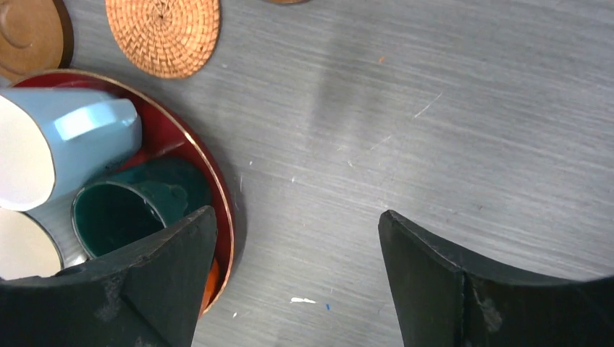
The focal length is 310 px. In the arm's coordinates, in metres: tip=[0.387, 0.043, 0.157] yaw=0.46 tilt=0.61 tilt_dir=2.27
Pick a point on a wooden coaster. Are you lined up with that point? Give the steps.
Wooden coaster: at (37, 41)
Going straight down, the gripper lands at: (325, 152)
Offset right in the picture ≈ -0.276 m
Offset up in the picture ≈ 0.099 m
Picture right, in the arm's axes = (cos(yaw), sin(yaw)) = (cos(0.46), sin(0.46)) = (0.896, 0.444)
Picture up, in the arm's axes = (-sin(yaw), cos(yaw)) = (-0.444, 0.896)
Move = offset right · picture right + offset up · picture up = -0.276 · (0.896, 0.444) + 0.099 · (-0.444, 0.896) = (-0.291, -0.034) m
Goal = tip + move = (0.387, 0.043) + (-0.291, -0.034) = (0.096, 0.009) m
Distance to move = √((-0.291)² + (-0.034)²) = 0.293 m
Lined up (within 0.02 m)? 0.293 ≥ 0.02, so no
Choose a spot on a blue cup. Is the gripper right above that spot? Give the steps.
Blue cup: at (71, 135)
Going straight down, the gripper lands at: (325, 152)
Offset right in the picture ≈ -0.161 m
Offset up in the picture ≈ 0.026 m
Picture right, in the arm's axes = (cos(yaw), sin(yaw)) = (cos(0.46), sin(0.46)) = (0.896, 0.444)
Picture up, in the arm's axes = (-sin(yaw), cos(yaw)) = (-0.444, 0.896)
Move = offset right · picture right + offset up · picture up = -0.161 · (0.896, 0.444) + 0.026 · (-0.444, 0.896) = (-0.156, -0.048) m
Goal = tip + move = (0.387, 0.043) + (-0.156, -0.048) = (0.231, -0.005) m
Distance to move = √((-0.156)² + (-0.048)²) = 0.163 m
Lined up (within 0.02 m)? 0.163 ≥ 0.02, so no
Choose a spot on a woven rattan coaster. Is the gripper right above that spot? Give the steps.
Woven rattan coaster: at (165, 30)
Going straight down, the gripper lands at: (325, 152)
Offset right in the picture ≈ -0.141 m
Offset up in the picture ≈ 0.105 m
Picture right, in the arm's axes = (cos(yaw), sin(yaw)) = (cos(0.46), sin(0.46)) = (0.896, 0.444)
Picture up, in the arm's axes = (-sin(yaw), cos(yaw)) = (-0.444, 0.896)
Move = offset right · picture right + offset up · picture up = -0.141 · (0.896, 0.444) + 0.105 · (-0.444, 0.896) = (-0.173, 0.031) m
Goal = tip + move = (0.387, 0.043) + (-0.173, 0.031) = (0.214, 0.074) m
Distance to move = √((-0.173)² + 0.031²) = 0.176 m
Lined up (within 0.02 m)? 0.176 ≥ 0.02, so no
